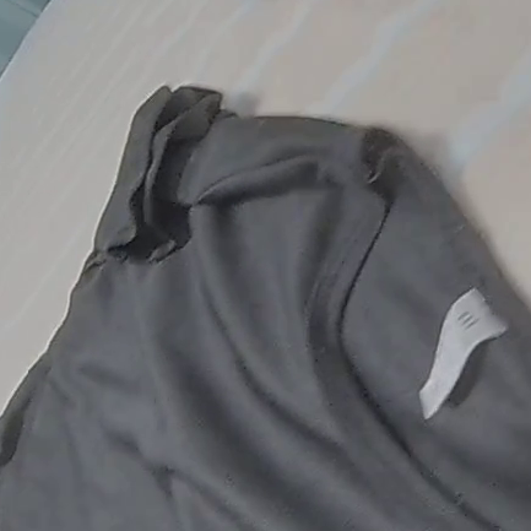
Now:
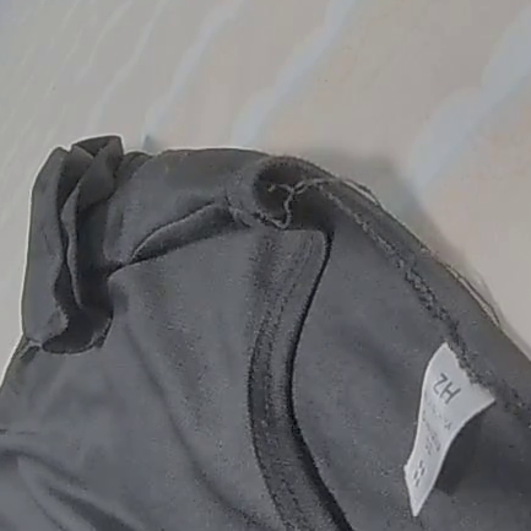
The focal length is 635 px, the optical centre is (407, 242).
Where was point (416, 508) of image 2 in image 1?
[428, 418]
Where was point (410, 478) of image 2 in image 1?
[425, 397]
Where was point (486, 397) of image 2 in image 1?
[498, 326]
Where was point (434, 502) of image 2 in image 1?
[443, 413]
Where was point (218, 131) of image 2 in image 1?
hidden
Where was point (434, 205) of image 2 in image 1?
[456, 191]
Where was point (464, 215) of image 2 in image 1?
[479, 198]
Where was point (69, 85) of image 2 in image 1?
[121, 97]
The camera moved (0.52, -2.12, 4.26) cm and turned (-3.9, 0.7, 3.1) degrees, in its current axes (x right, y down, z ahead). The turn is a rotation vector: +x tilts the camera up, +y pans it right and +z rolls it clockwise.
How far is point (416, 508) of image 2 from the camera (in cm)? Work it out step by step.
Match in image 1: (428, 418)
Lens distortion: too large to triangulate
Depth ≈ 13.2 cm
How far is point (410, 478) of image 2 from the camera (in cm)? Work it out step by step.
Match in image 1: (425, 397)
Lens distortion: too large to triangulate
Depth ≈ 13.5 cm
